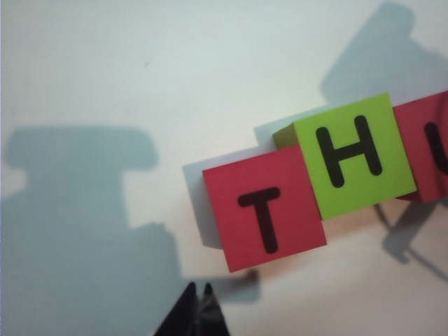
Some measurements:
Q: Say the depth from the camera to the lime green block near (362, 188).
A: About 15.8 centimetres.
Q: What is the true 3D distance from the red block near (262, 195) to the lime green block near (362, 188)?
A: Estimated: 5.0 centimetres.
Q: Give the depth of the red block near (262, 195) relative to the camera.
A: Its depth is about 15.4 centimetres.
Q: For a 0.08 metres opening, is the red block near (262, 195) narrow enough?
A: yes
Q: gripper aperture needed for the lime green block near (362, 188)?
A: My estimate is 5.0 centimetres.
